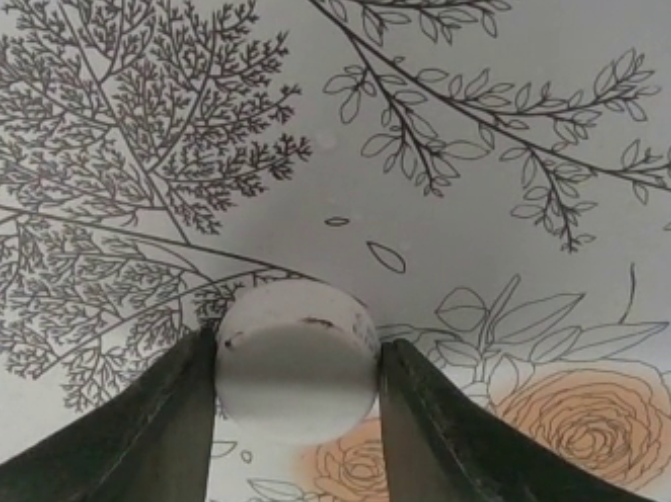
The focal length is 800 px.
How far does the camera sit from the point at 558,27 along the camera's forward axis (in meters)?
0.12

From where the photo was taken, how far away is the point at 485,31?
12.0 centimetres

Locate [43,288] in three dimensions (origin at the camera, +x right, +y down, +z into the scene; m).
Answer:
(-0.054, 0.007, 0.144)

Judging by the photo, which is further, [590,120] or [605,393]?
[605,393]

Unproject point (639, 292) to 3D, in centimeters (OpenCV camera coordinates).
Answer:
(5.4, 0.7, 14.4)

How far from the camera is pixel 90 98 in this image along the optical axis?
12.6 centimetres

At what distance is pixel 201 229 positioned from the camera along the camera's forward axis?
0.452 feet

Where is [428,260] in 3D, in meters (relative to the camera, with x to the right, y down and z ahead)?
(0.016, 0.002, 0.141)

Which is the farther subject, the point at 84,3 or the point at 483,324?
the point at 483,324

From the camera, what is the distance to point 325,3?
0.388 feet

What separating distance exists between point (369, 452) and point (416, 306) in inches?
1.46

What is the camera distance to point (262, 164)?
5.18 inches

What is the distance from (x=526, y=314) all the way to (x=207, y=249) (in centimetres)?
5.9

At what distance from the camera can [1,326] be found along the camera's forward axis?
14.9 cm

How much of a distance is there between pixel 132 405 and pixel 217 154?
0.149 feet

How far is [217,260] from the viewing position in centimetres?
14.1

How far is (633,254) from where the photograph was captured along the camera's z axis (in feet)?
0.46

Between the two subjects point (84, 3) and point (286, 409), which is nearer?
point (84, 3)

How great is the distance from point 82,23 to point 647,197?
3.75 inches

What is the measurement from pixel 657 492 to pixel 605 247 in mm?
63
